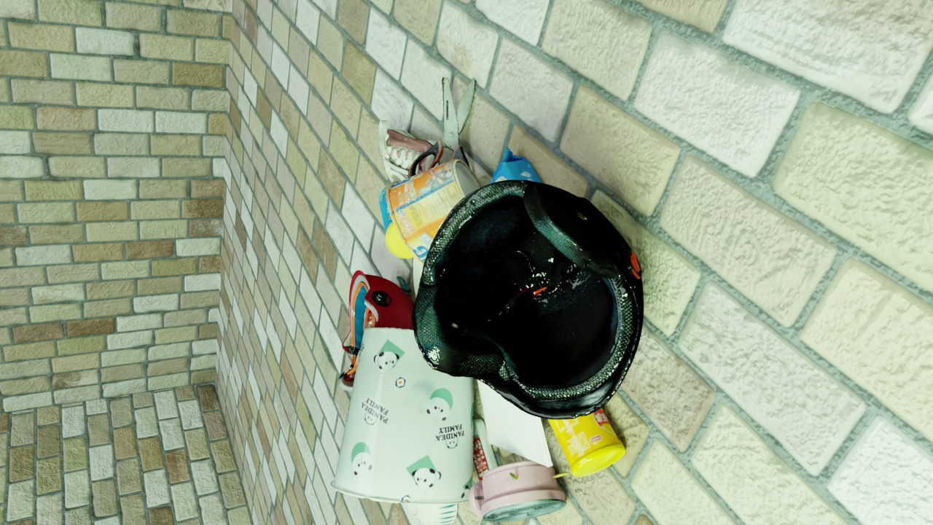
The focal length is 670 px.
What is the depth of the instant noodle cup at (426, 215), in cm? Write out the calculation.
Opposite edges: (394, 225), (479, 184)
Physical span ≈ 14.3 cm
Span in pixels = √((479 − 394)² + (225 − 184)²) = 94 px
Distance from the camera = focal length × physical span ÷ span in pixels = 670 × 14.3 ÷ 94 = 101.9 cm
